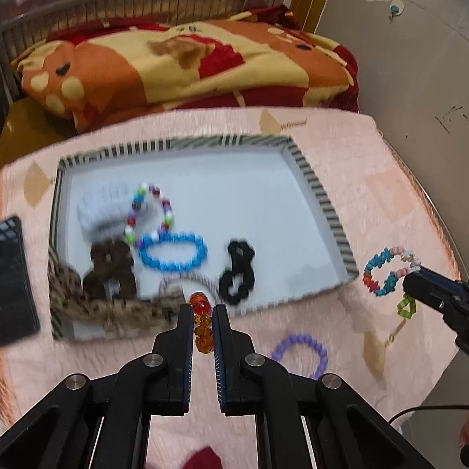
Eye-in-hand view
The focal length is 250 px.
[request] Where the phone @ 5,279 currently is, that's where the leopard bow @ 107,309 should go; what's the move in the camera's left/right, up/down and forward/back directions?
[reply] 143 millimetres to the left, 21 millimetres up and 11 millimetres forward
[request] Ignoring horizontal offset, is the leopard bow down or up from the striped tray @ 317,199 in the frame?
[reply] down
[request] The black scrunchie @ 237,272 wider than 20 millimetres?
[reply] yes
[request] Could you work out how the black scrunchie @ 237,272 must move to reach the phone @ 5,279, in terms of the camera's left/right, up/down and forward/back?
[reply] 268 millimetres to the left, 10 millimetres down and 32 millimetres back
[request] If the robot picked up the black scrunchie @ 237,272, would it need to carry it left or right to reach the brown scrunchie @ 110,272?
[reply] left
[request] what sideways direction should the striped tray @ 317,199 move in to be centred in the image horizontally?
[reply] left
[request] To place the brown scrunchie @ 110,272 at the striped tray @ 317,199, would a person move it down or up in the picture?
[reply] up
